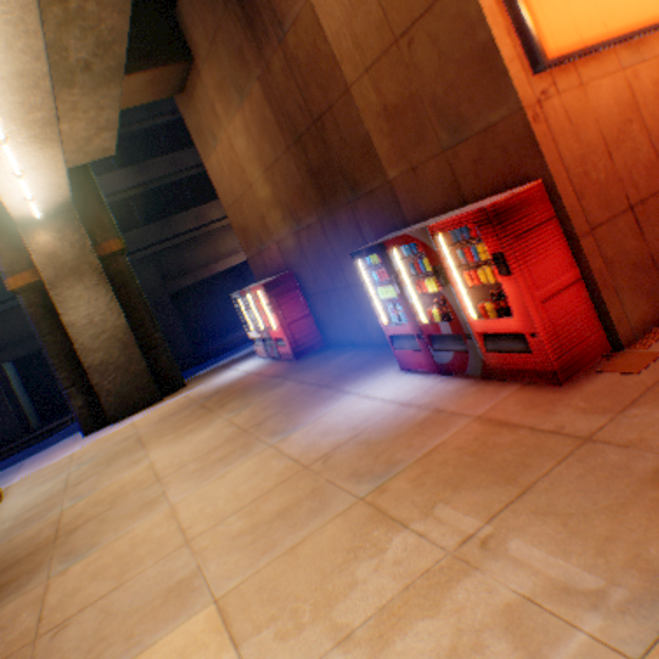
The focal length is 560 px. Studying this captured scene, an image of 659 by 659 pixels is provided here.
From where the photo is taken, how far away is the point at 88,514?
9131 mm

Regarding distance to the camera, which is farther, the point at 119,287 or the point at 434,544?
the point at 119,287

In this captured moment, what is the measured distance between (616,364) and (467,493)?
2249 millimetres

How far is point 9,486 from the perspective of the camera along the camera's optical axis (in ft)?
47.4

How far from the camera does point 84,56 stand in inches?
359

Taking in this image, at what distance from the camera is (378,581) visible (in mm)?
4224

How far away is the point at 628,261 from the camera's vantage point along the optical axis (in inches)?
236

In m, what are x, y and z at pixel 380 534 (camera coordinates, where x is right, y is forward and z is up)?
(0.43, 4.79, -1.62)

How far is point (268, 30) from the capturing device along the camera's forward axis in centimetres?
936

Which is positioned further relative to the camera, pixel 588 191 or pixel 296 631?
pixel 588 191

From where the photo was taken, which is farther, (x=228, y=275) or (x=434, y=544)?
(x=228, y=275)

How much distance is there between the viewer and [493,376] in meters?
6.78

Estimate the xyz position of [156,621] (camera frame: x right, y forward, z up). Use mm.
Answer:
(-1432, 5156, -2399)

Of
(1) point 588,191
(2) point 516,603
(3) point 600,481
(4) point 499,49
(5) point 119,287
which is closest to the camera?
(2) point 516,603

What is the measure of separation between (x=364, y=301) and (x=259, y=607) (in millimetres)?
7002

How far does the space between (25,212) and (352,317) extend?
370 inches

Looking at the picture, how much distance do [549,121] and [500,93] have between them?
604 millimetres

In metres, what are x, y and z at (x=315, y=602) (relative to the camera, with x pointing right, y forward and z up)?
(-0.08, 4.34, -1.93)

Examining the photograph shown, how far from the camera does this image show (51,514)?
10.1 m

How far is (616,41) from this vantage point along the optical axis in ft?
19.0

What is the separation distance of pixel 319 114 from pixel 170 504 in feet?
20.9

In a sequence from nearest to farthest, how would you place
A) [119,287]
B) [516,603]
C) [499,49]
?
[516,603], [499,49], [119,287]

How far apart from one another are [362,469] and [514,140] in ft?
12.8
